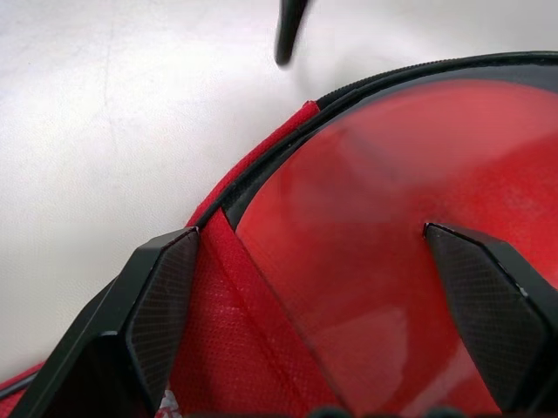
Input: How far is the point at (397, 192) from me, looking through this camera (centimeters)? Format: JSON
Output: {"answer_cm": 10.8}
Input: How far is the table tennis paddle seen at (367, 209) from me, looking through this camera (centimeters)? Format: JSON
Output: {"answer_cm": 10.5}
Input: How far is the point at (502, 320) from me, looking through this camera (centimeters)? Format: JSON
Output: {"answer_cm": 6.8}
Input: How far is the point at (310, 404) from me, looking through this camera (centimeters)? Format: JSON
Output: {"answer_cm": 7.7}
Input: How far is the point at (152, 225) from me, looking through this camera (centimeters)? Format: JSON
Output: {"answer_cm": 12.0}
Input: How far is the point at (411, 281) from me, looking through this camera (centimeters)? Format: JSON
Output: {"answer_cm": 9.7}
